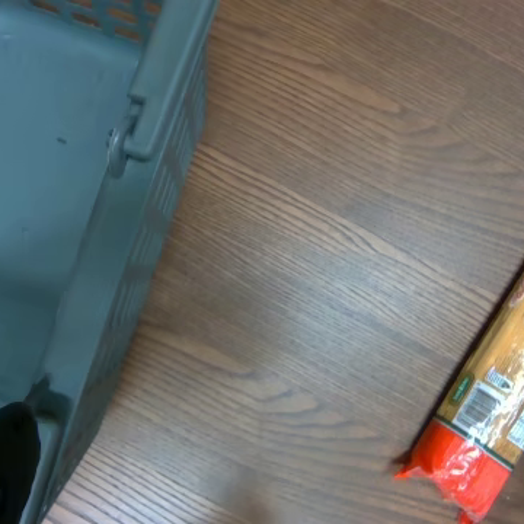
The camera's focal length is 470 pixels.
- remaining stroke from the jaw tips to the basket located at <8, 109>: 0.36 m
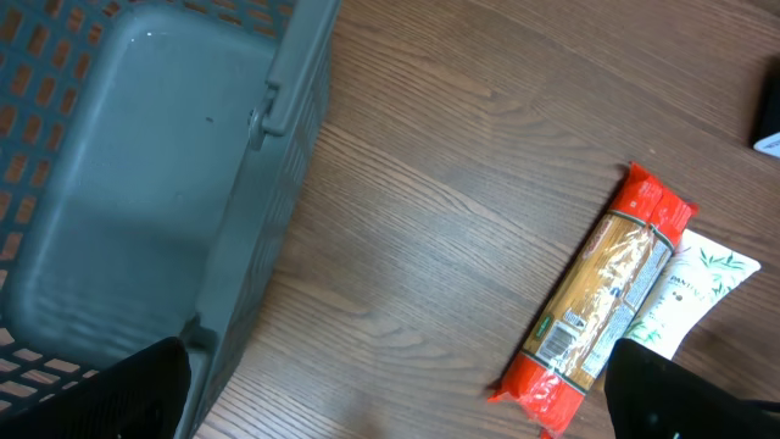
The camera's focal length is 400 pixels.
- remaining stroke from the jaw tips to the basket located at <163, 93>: 0.36 m
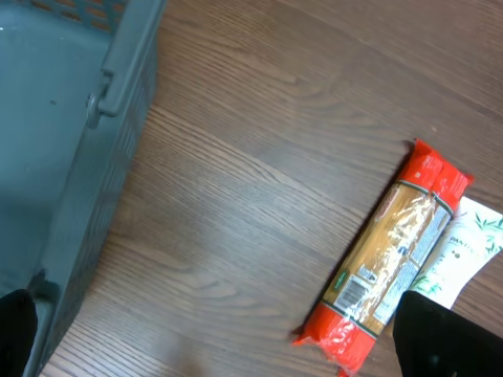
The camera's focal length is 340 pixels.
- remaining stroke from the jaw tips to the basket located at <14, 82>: 0.36 m
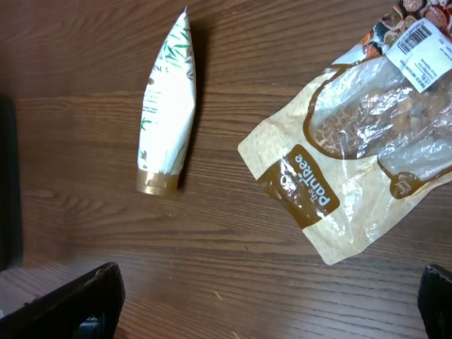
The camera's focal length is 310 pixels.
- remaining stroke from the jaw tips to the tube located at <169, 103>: 0.27 m
